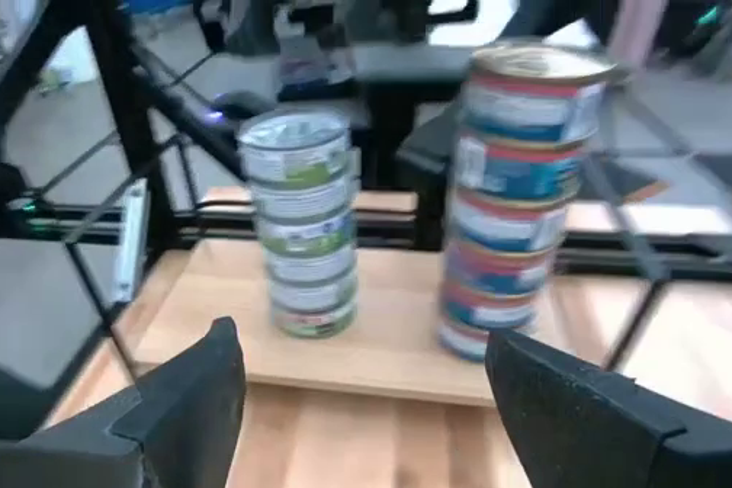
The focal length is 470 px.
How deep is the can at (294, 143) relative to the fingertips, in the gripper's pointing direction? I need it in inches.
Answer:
9.7
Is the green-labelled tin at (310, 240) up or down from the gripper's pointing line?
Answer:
down
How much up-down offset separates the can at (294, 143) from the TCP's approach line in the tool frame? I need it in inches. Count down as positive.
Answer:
-0.8
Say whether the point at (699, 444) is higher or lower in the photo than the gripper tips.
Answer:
lower
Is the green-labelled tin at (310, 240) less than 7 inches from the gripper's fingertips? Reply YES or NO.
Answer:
NO
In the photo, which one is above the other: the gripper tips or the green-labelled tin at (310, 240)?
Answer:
the green-labelled tin at (310, 240)
